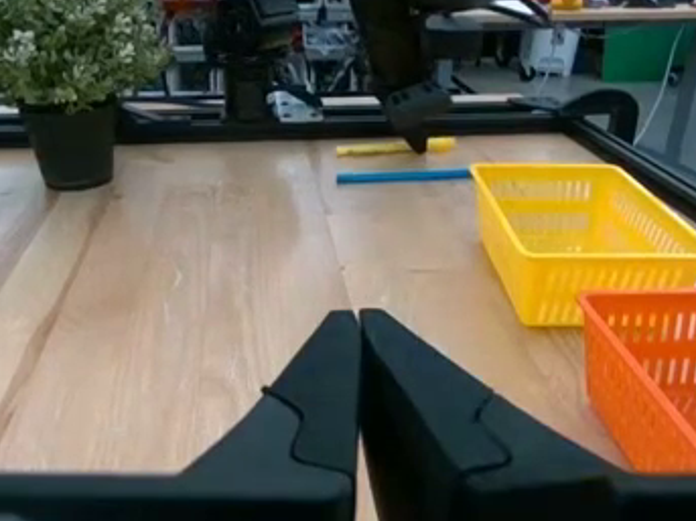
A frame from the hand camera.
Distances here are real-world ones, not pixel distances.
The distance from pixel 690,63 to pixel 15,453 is 343.7 centimeters.
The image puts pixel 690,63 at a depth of 309.3 centimeters.
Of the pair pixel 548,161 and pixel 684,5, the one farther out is pixel 684,5.
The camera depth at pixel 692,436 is 26.3 centimeters.
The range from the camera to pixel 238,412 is 33.4 centimeters.
